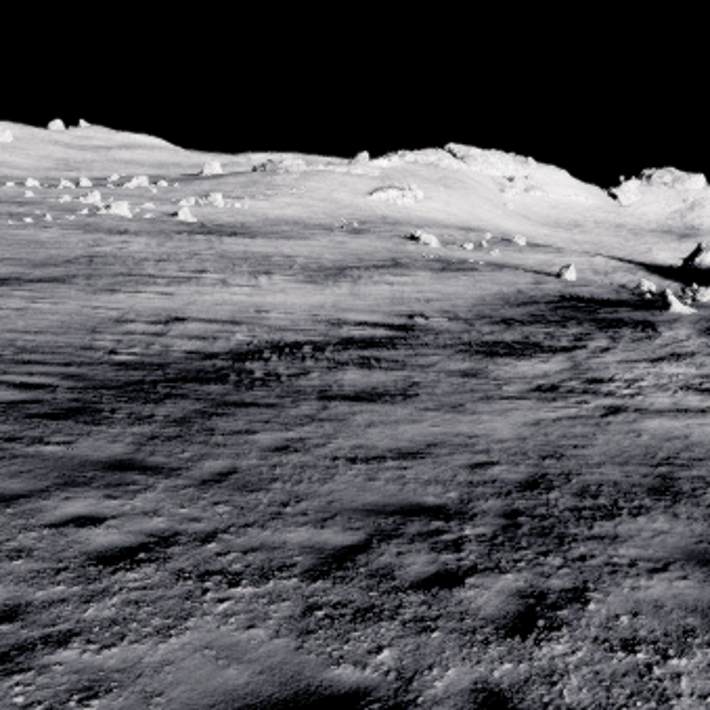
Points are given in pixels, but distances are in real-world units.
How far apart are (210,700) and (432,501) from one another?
4719mm

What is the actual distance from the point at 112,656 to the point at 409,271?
39.2 meters

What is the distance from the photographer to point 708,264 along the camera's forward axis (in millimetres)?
65227

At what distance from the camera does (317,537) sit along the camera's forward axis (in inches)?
329

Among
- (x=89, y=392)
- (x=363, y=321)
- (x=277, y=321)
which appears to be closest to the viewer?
(x=89, y=392)

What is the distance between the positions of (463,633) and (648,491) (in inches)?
221

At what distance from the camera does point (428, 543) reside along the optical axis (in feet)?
27.3

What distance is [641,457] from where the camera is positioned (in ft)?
40.8

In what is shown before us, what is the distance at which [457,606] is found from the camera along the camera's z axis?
689 cm

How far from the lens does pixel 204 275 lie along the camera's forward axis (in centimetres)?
3419

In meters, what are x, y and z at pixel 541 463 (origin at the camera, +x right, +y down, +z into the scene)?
(3.32, 1.89, 11.69)

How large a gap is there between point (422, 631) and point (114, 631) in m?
2.59

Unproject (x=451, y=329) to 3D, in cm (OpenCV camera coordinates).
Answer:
(391, -103, 2625)

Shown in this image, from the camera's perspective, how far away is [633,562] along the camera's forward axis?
7.99 metres

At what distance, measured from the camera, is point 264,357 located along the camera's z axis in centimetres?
1905

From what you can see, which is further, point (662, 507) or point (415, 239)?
point (415, 239)

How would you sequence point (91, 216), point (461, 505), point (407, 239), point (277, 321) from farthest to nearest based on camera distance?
point (407, 239) > point (91, 216) > point (277, 321) > point (461, 505)

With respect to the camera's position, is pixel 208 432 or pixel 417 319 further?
pixel 417 319

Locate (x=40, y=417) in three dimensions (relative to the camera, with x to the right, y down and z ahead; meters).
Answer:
(-5.12, 0.95, 12.58)

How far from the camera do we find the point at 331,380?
17.1m

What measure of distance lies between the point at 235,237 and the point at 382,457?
4662 cm

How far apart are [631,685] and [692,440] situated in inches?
383

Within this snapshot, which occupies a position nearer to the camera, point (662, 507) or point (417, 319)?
point (662, 507)
